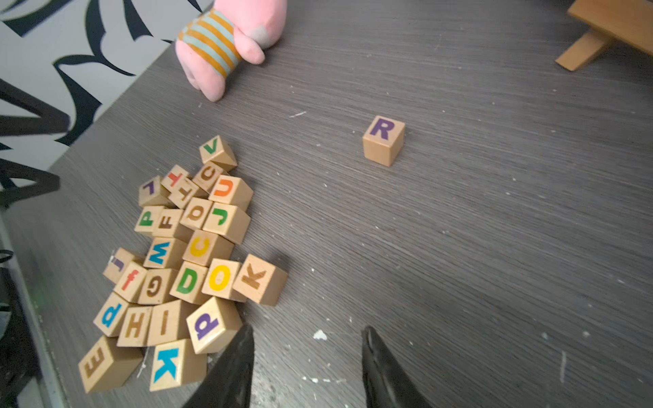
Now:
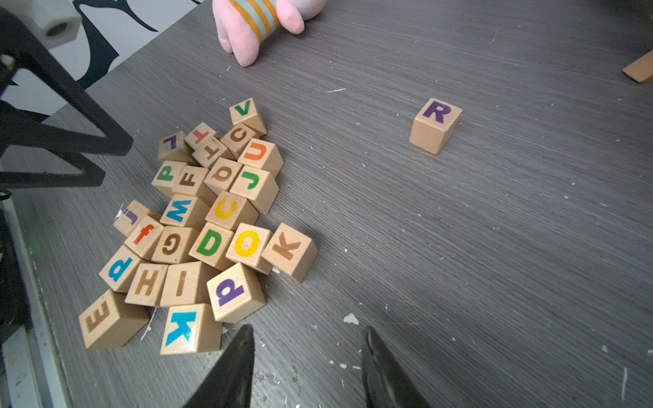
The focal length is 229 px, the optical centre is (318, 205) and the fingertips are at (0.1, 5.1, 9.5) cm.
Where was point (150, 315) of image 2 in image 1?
[143, 353]
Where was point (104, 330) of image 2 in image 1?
[101, 375]
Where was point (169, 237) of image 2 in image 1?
[152, 280]
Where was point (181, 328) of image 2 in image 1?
[166, 365]
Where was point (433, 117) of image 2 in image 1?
[379, 135]
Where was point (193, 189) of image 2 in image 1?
[170, 231]
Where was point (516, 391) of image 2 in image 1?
[468, 386]
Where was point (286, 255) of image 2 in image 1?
[254, 285]
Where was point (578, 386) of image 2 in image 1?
[521, 374]
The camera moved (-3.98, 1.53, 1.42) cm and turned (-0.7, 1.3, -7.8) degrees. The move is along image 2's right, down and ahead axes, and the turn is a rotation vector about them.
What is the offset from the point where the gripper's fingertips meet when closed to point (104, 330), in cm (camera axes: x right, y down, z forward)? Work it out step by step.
In image 1: (101, 375)
Lens distortion: small
With the camera's turn undone = (101, 375) rotated by (0.7, -1.3, 7.8) degrees = (71, 343)
Parallax in x = 71 − 104 = -33 px
Pixels from centre = 71 − 318 = -247 px
Depth = (focal length × move right − pixels from centre × move ahead) / parallax = (229 × (-3.98) − (-247) × 1.42) / (-33) = (-911.42 − (-350.74)) / (-33) = -560.68 / (-33) = 17.0 cm
Right of the camera ≈ -15.9 cm
Down from the camera ≈ 8.7 cm
From the fingertips = (right, down, depth) − fingertips = (-15.9, 8.7, 17.0) − (0.1, 5.1, 9.5) = (-16.0, 3.6, 7.5) cm
Would the fingertips close on that exact spot? no
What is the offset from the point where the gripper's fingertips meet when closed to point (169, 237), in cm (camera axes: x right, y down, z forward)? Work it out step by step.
In image 1: (152, 280)
Lens distortion: small
With the camera's turn undone = (152, 280) rotated by (0.7, -1.3, 7.8) degrees = (136, 254)
Parallax in x = 136 − 169 = -33 px
Pixels from centre = 136 − 318 = -182 px
Depth = (focal length × move right − pixels from centre × move ahead) / parallax = (229 × (-3.98) − (-182) × 1.42) / (-33) = (-911.42 − (-258.44)) / (-33) = -652.98 / (-33) = 19.8 cm
Right of the camera ≈ -12.9 cm
Down from the camera ≈ 2.6 cm
From the fingertips = (right, down, depth) − fingertips = (-12.9, 2.6, 19.8) − (0.1, 5.1, 9.5) = (-13.0, -2.5, 10.3) cm
Would the fingertips close on that exact spot? no
